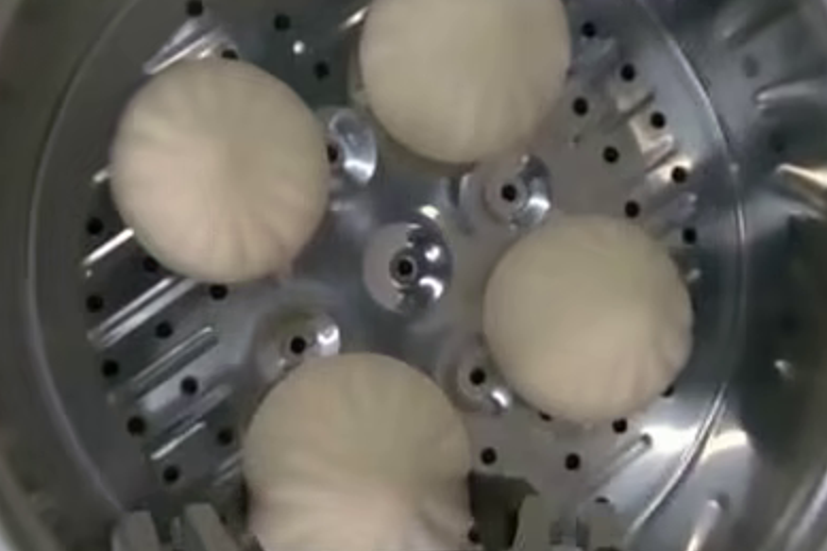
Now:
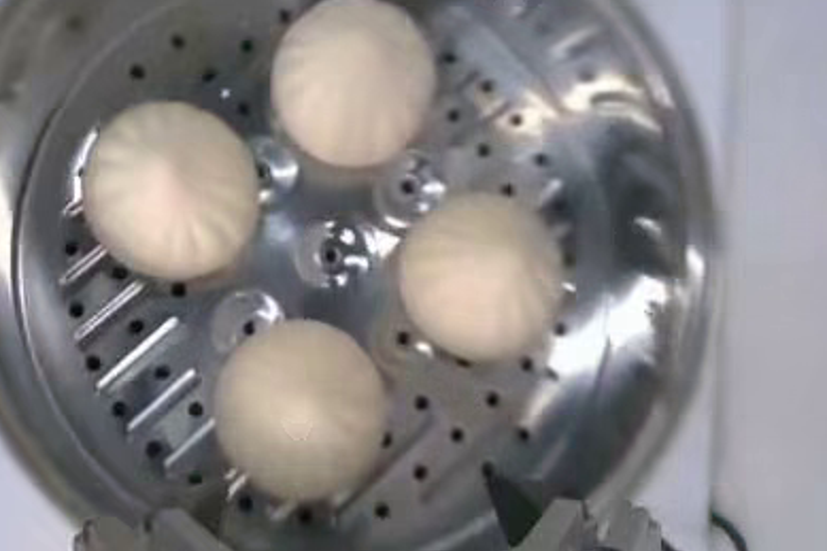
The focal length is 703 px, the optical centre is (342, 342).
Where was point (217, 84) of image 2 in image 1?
[292, 34]
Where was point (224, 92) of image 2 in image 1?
[298, 46]
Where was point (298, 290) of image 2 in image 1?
[362, 307]
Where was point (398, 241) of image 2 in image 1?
[490, 261]
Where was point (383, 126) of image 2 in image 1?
[493, 116]
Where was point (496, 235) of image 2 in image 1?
[618, 283]
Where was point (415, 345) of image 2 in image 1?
[491, 390]
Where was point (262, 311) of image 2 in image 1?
[321, 335]
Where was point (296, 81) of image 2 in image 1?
[392, 47]
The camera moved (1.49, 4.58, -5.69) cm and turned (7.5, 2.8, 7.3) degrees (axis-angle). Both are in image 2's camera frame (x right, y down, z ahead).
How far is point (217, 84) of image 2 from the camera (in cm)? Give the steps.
In image 1: (292, 34)
Lens distortion: small
Corrected for the turn = (292, 34) rotated by (-7.5, -2.8, -7.3) degrees = (229, 147)
Shift in y = 147 - 84 = 63 px
Pixels from centre = 147 - 342 = -195 px
Depth = (focal length × move down - pixels from centre × move ahead) / shift = (703 × 4.58 - (-195) × (-5.69)) / 63 = (3219.74 - 1109.55) / 63 = 2110.19 / 63 = 33.5 cm
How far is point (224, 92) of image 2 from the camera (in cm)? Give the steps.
In image 1: (298, 46)
Lens distortion: small
Corrected for the turn = (298, 46) rotated by (-7.5, -2.8, -7.3) degrees = (236, 157)
Shift in y = 157 - 92 = 65 px
Pixels from centre = 157 - 342 = -185 px
Depth = (focal length × move down - pixels from centre × move ahead) / shift = (703 × 4.58 - (-185) × (-5.69)) / 65 = (3219.74 - 1052.65) / 65 = 2167.09 / 65 = 33.3 cm
